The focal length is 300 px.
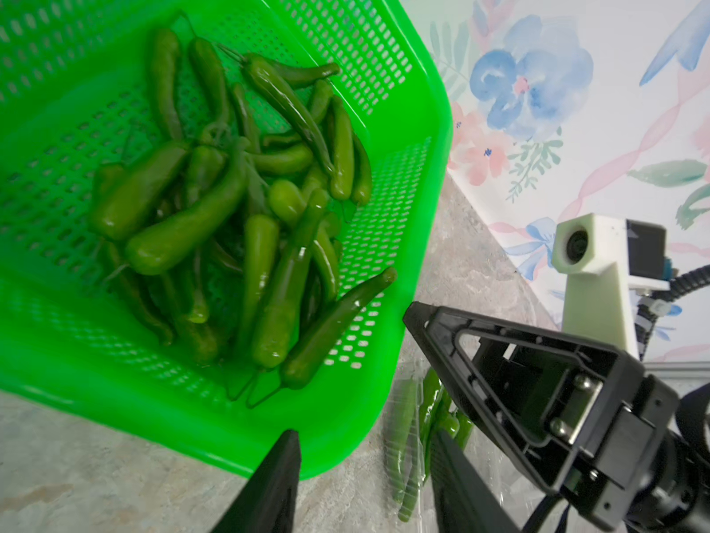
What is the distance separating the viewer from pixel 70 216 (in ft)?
0.578

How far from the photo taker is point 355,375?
185mm

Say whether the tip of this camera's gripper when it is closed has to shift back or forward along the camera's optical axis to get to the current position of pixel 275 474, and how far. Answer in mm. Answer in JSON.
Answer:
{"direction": "back", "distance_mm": 21}

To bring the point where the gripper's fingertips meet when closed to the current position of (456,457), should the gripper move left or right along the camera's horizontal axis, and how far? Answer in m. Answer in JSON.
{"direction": "right", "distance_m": 0.023}

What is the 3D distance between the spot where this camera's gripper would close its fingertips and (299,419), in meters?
0.081

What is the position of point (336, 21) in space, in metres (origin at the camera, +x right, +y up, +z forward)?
(-0.018, 0.230, 0.304)

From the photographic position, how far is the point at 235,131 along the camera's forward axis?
22.7 cm

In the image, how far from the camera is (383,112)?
13.73 inches

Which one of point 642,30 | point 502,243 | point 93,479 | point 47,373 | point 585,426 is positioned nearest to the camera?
point 47,373

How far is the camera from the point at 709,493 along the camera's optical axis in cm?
13.6

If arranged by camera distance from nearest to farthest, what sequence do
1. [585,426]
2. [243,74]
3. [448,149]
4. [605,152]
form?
1. [585,426]
2. [243,74]
3. [448,149]
4. [605,152]

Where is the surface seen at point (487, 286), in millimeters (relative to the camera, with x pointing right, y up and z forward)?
(227, -33, 500)

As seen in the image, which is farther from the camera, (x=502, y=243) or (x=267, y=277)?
(x=502, y=243)

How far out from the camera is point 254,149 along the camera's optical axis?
234mm

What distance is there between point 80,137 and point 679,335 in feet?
3.323

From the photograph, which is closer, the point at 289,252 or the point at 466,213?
the point at 289,252

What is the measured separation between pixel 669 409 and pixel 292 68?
0.339 metres

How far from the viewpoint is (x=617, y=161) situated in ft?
1.410

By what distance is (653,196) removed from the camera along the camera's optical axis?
1.465 ft

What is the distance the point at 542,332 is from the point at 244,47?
318 millimetres

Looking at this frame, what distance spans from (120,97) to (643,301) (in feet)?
1.126

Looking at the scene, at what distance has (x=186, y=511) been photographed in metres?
0.182

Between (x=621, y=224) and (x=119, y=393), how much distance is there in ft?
0.798

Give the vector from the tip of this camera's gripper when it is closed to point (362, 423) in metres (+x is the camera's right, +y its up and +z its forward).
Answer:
(0.000, -0.030, 0.070)

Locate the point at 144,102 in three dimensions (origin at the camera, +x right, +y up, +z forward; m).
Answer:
(-0.145, 0.106, 0.213)

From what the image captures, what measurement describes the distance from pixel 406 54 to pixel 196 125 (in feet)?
0.715

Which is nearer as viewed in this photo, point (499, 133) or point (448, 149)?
point (448, 149)
